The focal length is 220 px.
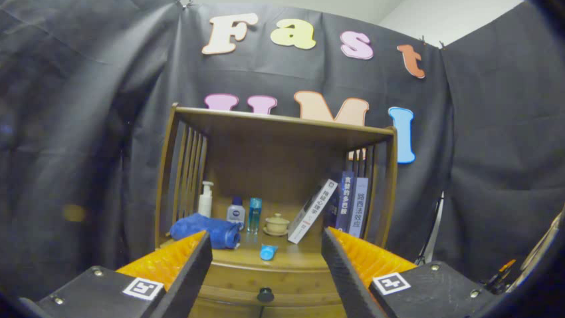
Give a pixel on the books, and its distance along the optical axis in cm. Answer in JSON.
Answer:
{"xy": [341, 204], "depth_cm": 59.3}

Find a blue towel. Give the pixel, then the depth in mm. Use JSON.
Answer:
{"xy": [221, 233], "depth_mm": 499}

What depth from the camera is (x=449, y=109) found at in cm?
100.8

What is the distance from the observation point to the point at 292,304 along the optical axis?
0.408m

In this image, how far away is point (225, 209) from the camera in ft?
2.532

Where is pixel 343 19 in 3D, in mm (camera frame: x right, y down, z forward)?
(419, -1029, 1100)

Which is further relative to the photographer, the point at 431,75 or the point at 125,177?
the point at 431,75

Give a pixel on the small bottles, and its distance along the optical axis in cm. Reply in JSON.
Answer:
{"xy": [236, 212], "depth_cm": 70.2}

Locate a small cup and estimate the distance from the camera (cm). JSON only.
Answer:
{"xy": [276, 225], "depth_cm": 68.0}

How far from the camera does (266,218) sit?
0.715m

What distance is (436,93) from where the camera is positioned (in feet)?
3.373

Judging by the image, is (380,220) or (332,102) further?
(332,102)

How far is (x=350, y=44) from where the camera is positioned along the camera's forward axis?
1048 mm

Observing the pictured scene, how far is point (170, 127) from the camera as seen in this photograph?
0.450 metres

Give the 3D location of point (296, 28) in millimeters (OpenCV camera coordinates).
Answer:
(93, -852, 1040)

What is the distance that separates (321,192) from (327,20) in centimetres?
120.3

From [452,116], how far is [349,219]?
1.074 m

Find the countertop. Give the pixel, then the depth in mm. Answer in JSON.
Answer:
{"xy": [288, 259], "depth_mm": 494}

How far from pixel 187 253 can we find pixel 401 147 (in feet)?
3.374

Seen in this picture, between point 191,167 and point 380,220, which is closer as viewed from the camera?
point 380,220

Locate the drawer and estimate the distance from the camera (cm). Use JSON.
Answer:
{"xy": [268, 287], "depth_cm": 41.1}

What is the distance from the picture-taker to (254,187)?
2.604ft

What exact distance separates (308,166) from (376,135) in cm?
34.0
